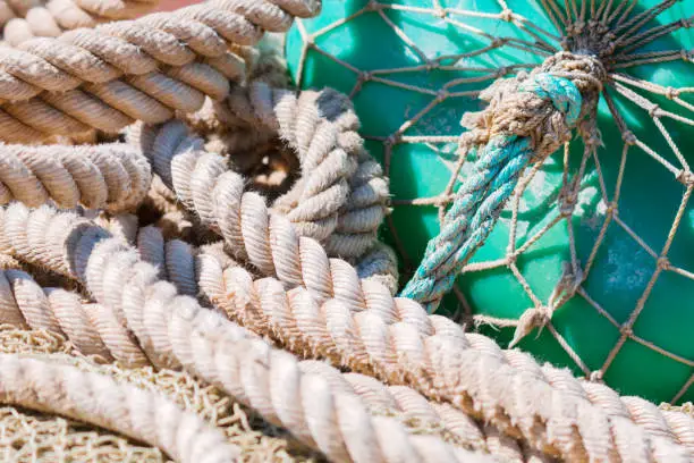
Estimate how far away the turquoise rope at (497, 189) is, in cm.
100.6
